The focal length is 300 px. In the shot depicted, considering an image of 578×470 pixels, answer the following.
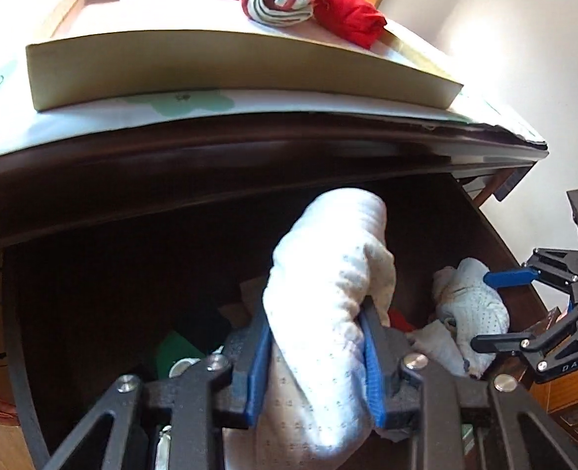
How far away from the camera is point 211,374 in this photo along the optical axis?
7.5cm

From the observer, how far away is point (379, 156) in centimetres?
17.0

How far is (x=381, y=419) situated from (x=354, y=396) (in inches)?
0.61

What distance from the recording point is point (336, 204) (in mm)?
123

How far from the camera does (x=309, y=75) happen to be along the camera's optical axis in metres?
0.138

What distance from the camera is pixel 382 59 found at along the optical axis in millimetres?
148

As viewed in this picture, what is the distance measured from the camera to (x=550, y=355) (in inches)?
5.56

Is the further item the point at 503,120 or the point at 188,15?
the point at 503,120

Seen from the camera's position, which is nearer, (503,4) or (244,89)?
(244,89)

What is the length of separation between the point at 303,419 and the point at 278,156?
0.104 m

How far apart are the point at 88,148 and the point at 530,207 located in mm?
1192

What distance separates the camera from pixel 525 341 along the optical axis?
16.5cm

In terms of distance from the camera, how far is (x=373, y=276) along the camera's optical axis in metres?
0.110

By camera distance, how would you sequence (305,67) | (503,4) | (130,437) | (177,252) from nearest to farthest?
(130,437) → (305,67) → (177,252) → (503,4)

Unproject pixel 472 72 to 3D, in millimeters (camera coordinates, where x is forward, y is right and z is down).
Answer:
(780, 611, -554)

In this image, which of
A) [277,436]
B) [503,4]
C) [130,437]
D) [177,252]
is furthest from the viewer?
[503,4]

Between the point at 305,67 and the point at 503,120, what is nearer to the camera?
the point at 305,67

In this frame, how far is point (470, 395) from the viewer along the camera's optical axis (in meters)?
0.064

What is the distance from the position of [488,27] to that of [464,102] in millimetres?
792

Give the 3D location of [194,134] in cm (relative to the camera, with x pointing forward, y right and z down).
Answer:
(10.1, -3.5, -3.6)

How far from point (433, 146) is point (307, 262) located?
5.77 inches

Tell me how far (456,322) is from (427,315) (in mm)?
50

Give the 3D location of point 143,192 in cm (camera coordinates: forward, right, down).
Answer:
(10.8, -5.7, -1.6)
